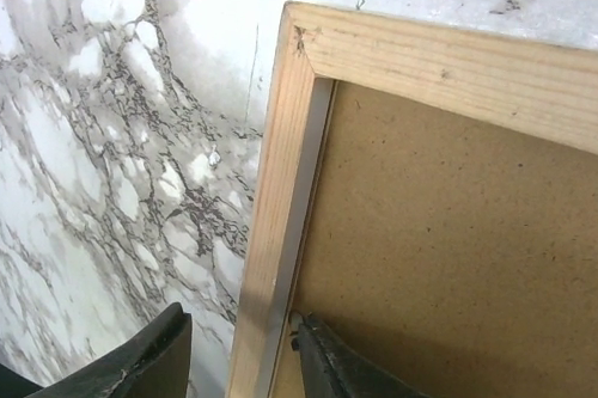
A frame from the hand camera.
the backing board near (x=451, y=248) offset left or right of the gripper ... Right 5 centimeters.
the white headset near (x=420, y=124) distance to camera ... No white headset in this image.
